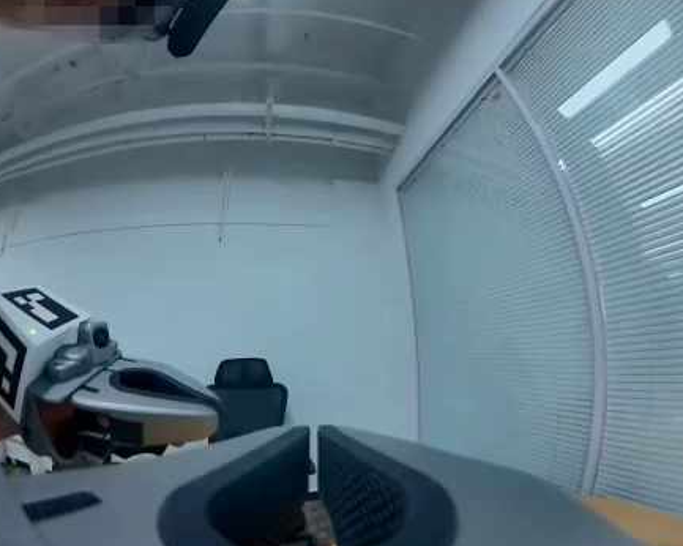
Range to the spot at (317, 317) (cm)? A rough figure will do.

172

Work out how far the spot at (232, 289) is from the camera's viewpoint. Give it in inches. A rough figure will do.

64

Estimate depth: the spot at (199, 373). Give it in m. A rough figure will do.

1.37

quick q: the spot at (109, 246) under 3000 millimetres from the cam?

yes

